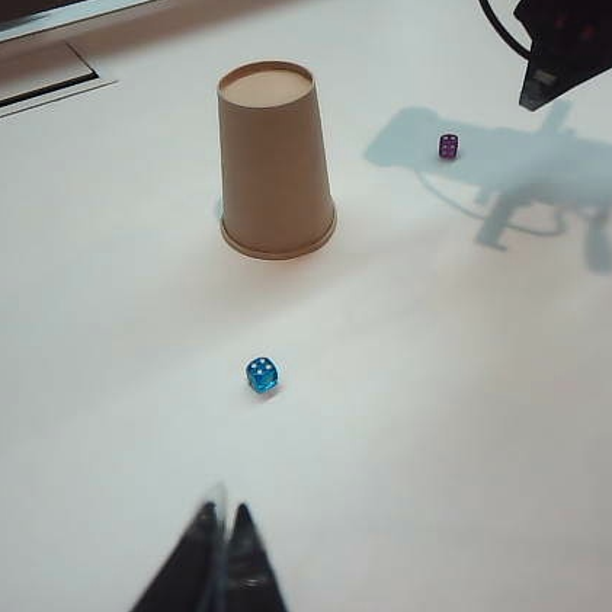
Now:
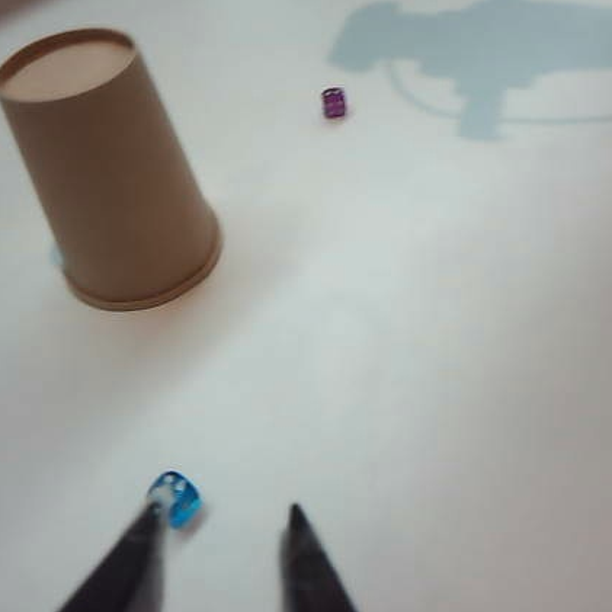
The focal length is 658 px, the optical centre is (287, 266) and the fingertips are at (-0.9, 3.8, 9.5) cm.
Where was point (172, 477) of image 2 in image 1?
[264, 360]
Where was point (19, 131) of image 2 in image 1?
[224, 122]
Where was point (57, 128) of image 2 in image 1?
[248, 126]
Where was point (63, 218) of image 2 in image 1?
[232, 186]
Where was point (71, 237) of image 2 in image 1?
[234, 201]
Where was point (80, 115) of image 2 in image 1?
[267, 120]
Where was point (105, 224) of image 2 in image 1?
[261, 195]
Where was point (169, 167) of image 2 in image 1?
[313, 169]
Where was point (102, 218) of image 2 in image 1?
[260, 191]
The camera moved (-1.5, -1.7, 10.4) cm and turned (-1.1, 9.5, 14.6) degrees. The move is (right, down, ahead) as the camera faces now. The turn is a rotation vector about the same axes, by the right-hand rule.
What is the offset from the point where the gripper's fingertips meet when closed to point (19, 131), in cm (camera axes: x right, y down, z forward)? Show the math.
Same point in image 1: (224, 122)
Lens distortion: small
With the camera's turn undone = (224, 122) rotated by (1.1, -9.5, -14.6) degrees = (74, 139)
Shift in x = 74 − 19 = 55 px
Pixels from centre = 74 − 287 = -213 px
Depth = (focal length × move right − pixels from centre × move ahead) ÷ shift = (658 × (-1.5) − (-213) × 10.4) ÷ 55 = (-987 − (-2215.2)) ÷ 55 = 1228.2 ÷ 55 = 22.3 cm
Right of the camera = (x − centre x) × depth ÷ focal length = (19 − 287) × 22.3 ÷ 658 = -9.1 cm
Down from the camera = (y − centre y) × depth ÷ focal length = (131 − 266) × 22.3 ÷ 658 = -4.6 cm
Offset = (right, down, depth) − fingertips = (-9.1, -4.6, 22.3) − (-0.9, 3.8, 9.5) = (-8.2, -8.4, 12.8) cm
Is that point where the fingertips would close? no
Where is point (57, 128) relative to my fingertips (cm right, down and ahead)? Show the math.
Same point in image 1: (248, 126)
Lens distortion: small
With the camera's turn undone = (248, 126) rotated by (1.1, -9.5, -14.6) degrees = (100, 138)
Shift in x = 100 − 57 = 43 px
Pixels from centre = 100 − 287 = -187 px
Depth = (focal length × move right − pixels from centre × move ahead) ÷ shift = (658 × (-1.5) − (-187) × 10.4) ÷ 43 = (-987 − (-1944.8)) ÷ 43 = 957.8 ÷ 43 = 22.3 cm
Right of the camera = (x − centre x) × depth ÷ focal length = (57 − 287) × 22.3 ÷ 658 = -7.8 cm
Down from the camera = (y − centre y) × depth ÷ focal length = (128 − 266) × 22.3 ÷ 658 = -4.7 cm
Offset = (right, down, depth) − fingertips = (-7.8, -4.7, 22.3) − (-0.9, 3.8, 9.5) = (-6.9, -8.5, 12.8) cm
Is that point where the fingertips would close? no
